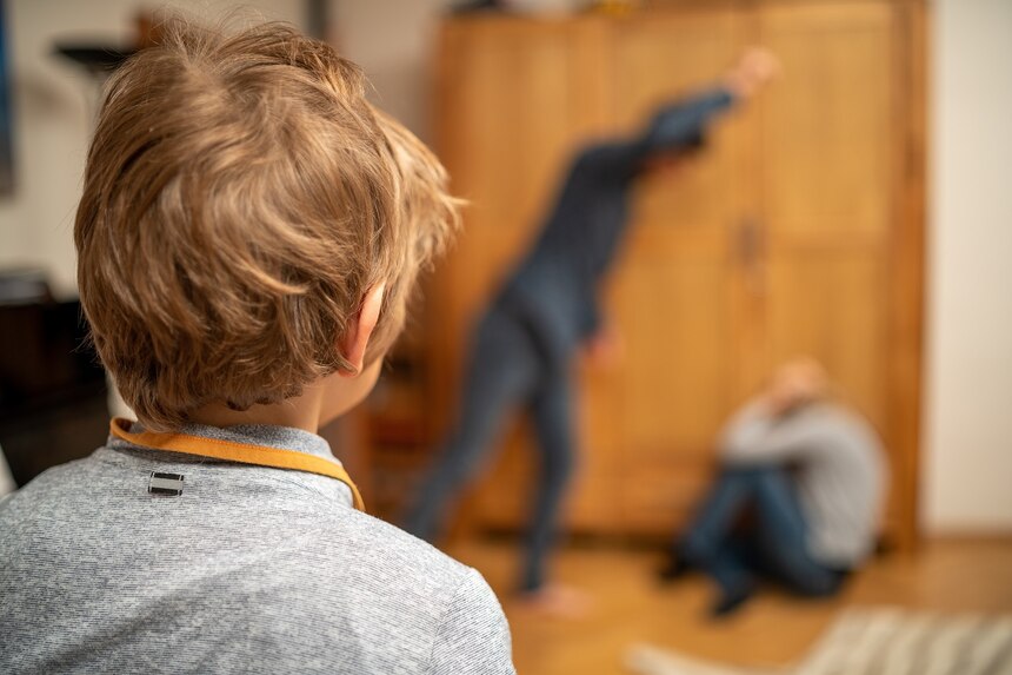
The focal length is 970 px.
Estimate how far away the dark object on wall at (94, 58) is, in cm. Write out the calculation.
Opposite edges: (51, 51), (137, 51)
Physical size ≈ 20.6 cm
Apparent size = 137 − 51 = 86 px
Distance = focal length × physical size ÷ apparent size = 970 × 20.6 ÷ 86 = 232.3 cm
